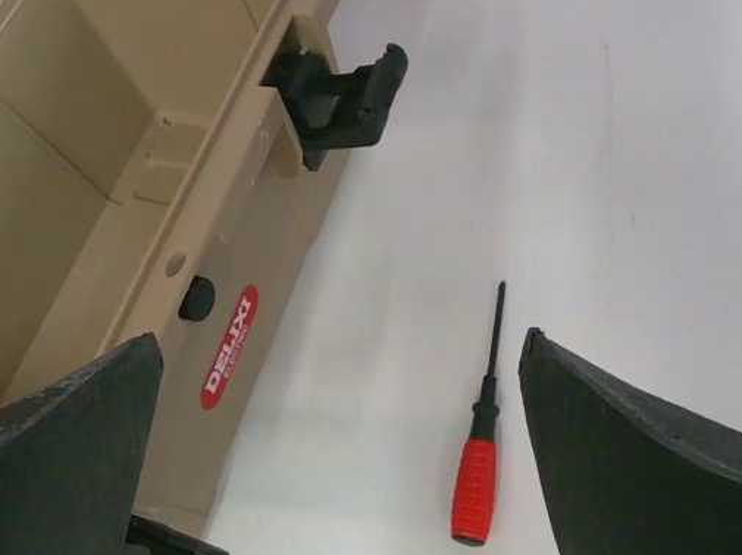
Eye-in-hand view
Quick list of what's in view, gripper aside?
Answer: tan box with black latch, screwdriver, white surface
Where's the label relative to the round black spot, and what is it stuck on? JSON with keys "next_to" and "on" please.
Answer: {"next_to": "the label is right beside the black spot", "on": "the side of the tan case"}
What's the distance to the bin at (x=85, y=176) from the camera position?
Answer: 500 millimetres
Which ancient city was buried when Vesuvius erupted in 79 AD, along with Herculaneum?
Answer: Pompeii was buried in that eruption.
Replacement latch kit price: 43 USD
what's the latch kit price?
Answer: 43 USD
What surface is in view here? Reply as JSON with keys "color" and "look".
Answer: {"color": "white", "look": "flat, with a few faint marks"}
